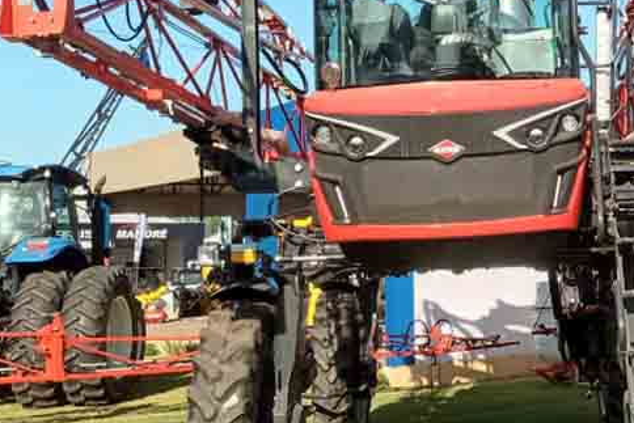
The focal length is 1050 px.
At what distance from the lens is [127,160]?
34.0 metres

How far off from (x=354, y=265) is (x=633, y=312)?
73.7 inches

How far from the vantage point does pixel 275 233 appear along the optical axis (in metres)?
6.35

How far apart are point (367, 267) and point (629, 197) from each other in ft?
6.39

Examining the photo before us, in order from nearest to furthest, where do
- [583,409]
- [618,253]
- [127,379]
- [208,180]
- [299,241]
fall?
[618,253] → [299,241] → [208,180] → [583,409] → [127,379]

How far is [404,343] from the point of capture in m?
14.0

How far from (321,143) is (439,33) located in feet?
3.01

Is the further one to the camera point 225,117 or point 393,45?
point 225,117

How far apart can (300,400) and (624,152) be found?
2.38 meters

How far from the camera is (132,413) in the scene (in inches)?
451

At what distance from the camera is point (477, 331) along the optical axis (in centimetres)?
1463

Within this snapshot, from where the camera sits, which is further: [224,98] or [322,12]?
[224,98]

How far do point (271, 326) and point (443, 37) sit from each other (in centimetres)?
190

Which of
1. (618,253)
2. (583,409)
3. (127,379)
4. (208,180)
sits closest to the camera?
(618,253)

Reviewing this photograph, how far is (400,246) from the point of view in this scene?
629 cm

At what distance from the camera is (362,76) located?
19.4 ft

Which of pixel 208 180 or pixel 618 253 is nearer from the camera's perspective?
pixel 618 253

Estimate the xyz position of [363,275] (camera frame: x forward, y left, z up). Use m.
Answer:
(8.07, -0.36, -0.49)

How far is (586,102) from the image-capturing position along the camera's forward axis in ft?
18.3

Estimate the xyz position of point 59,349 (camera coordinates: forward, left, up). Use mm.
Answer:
(11168, 2603, -1387)

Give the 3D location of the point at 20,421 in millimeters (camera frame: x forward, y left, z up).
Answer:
(11128, 2962, -2093)

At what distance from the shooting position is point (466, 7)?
19.0 feet

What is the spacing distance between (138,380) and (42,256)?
2098 mm
